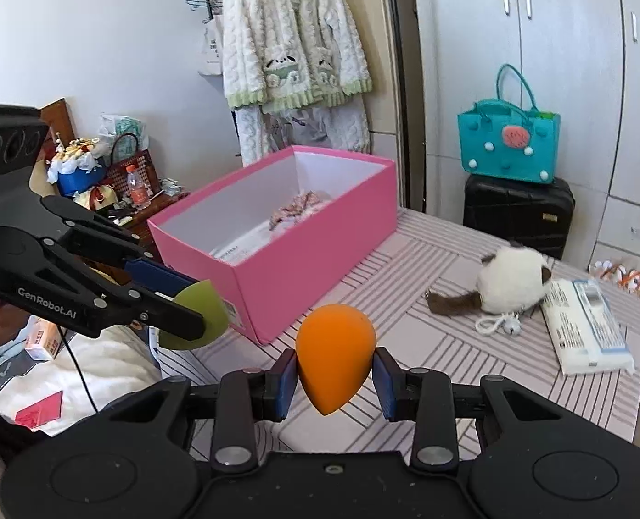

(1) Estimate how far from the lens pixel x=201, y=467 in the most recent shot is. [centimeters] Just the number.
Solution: 5.2
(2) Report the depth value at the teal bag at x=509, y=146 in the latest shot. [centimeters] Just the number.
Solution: 84.1
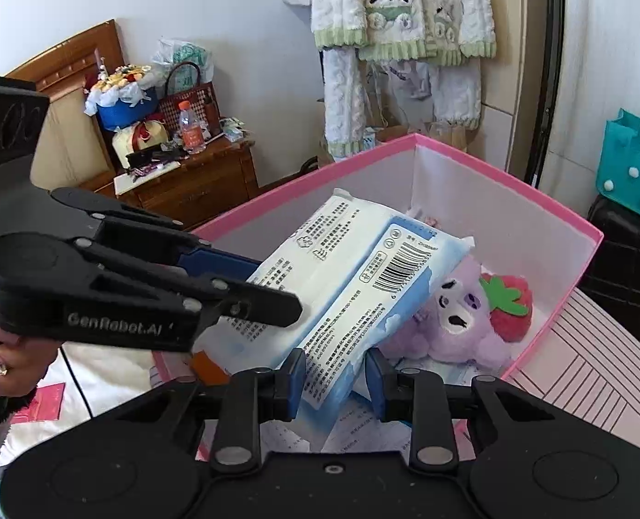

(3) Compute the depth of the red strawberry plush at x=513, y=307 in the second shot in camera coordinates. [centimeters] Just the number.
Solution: 24.3
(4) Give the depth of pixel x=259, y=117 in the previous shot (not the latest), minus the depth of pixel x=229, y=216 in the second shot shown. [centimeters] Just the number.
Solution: 87.7
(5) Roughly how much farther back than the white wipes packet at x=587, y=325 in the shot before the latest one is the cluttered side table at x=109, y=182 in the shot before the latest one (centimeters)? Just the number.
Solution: 89.8
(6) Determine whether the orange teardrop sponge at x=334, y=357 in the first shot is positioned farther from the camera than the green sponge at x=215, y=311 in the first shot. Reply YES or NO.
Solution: NO.
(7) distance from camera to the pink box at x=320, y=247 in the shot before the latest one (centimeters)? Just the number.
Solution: 37.9
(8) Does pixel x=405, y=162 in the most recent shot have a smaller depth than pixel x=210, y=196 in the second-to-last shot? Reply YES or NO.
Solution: YES.
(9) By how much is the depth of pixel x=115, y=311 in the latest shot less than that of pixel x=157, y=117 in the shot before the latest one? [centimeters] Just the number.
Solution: 128.6
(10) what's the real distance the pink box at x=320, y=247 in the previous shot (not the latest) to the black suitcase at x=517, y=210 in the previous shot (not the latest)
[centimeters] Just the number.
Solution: 78.9
